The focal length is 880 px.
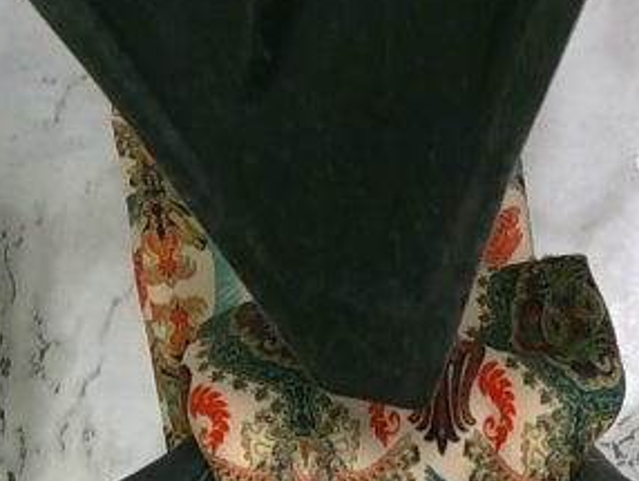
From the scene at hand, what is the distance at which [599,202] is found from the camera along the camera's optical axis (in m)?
0.167

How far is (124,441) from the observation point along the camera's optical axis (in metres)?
0.156

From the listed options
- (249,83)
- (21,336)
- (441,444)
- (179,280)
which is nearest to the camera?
(249,83)

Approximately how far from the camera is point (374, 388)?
88 mm

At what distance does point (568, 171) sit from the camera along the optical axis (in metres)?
0.169

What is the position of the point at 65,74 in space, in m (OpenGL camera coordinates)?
(-0.047, 0.030, -0.175)

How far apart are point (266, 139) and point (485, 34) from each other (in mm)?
20

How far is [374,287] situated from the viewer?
0.082 m

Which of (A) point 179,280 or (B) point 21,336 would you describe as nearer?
(A) point 179,280

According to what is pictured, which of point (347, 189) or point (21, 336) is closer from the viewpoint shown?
point (347, 189)

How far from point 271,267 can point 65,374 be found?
0.090 m

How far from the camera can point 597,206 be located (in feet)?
0.547

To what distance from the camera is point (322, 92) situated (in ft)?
0.244

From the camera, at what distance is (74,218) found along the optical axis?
0.168 m

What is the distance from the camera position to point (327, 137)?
0.250 ft

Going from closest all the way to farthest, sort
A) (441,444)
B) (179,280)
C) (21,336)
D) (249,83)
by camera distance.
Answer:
(249,83) < (441,444) < (179,280) < (21,336)

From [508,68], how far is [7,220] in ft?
0.393

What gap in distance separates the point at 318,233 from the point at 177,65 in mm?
18

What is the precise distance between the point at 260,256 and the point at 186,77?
0.017 meters

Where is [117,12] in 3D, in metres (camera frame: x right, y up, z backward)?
(-0.015, 0.017, -0.072)

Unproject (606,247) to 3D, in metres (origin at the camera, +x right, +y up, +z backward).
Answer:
(0.055, -0.001, -0.164)
